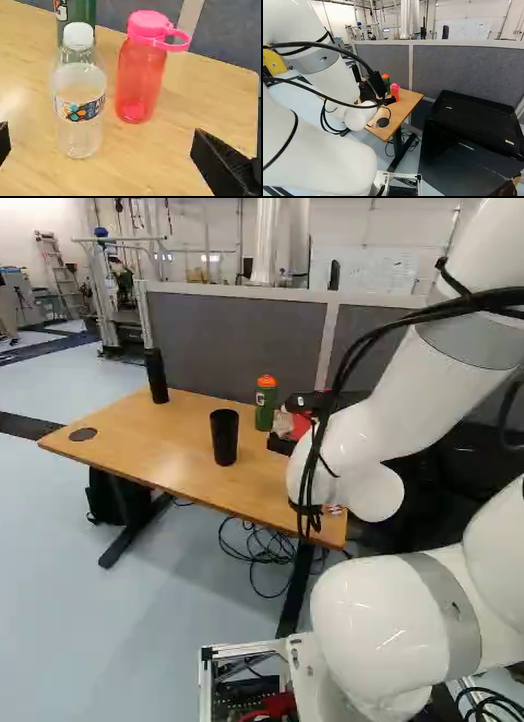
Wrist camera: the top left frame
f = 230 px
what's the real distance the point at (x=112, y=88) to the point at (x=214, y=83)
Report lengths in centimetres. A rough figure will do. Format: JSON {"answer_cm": 21}
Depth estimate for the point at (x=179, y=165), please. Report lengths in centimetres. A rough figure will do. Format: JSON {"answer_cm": 35}
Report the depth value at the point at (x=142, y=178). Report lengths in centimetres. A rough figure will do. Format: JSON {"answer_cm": 33}
